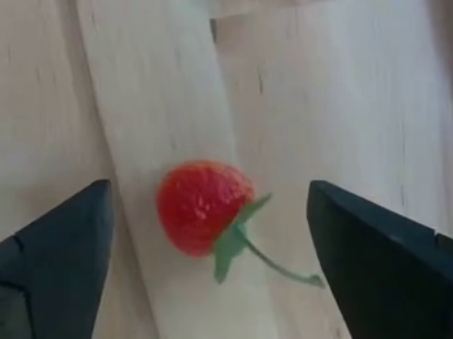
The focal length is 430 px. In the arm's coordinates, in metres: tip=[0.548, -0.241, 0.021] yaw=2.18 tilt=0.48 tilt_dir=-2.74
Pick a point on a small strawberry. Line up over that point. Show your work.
Small strawberry: at (205, 204)
Where the gripper would land: (219, 195)
Offset right in the picture ≈ -0.004 m
Offset up in the picture ≈ -0.002 m
Picture right, in the arm's axes = (cos(yaw), sin(yaw)) = (cos(2.18), sin(2.18)) = (-0.572, 0.820)
Picture up, in the arm's axes = (-sin(yaw), cos(yaw)) = (-0.820, -0.572)
Move = offset right * picture right + offset up * picture up = -0.004 * (-0.572, 0.820) + (-0.002) * (-0.820, -0.572) = (0.004, -0.002) m
New position = tip + move = (0.548, -0.241) + (0.004, -0.002) = (0.552, -0.243) m
Distance to move = sqrt(0.004^2 + (-0.002)^2) = 0.004 m
Lined up before the move (within 0.02 m)? 0.004 < 0.02, so yes
